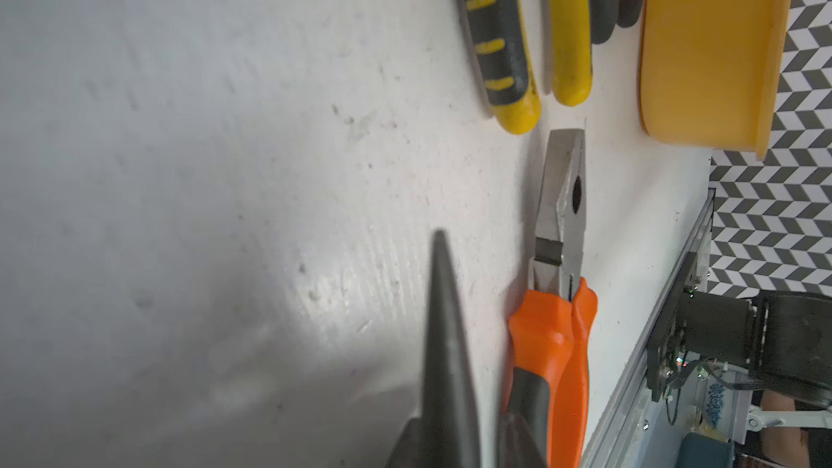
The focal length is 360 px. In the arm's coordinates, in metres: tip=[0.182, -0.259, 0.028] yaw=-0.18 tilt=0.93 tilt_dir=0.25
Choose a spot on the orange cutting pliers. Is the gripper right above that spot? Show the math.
Orange cutting pliers: at (551, 323)
Going straight down, the gripper lands at: (449, 425)
Error right in the image ≈ 0.051 m
Error up in the image ≈ 0.012 m
Image right, in the arm's axes = (cos(yaw), sin(yaw)) = (cos(-0.18), sin(-0.18)) = (0.984, -0.179)
Image up, in the arm's axes = (-sin(yaw), cos(yaw)) = (0.179, 0.984)
Move = error right × image right + error up × image up = 0.051 × (0.984, -0.179) + 0.012 × (0.179, 0.984) = (0.052, 0.003) m
Target = tip + move = (0.182, -0.259) + (0.052, 0.003) = (0.234, -0.256) m
Length of the move = √(0.052² + 0.003²) = 0.052 m
Lined up (within 0.02 m)? 0.052 ≥ 0.02, so no
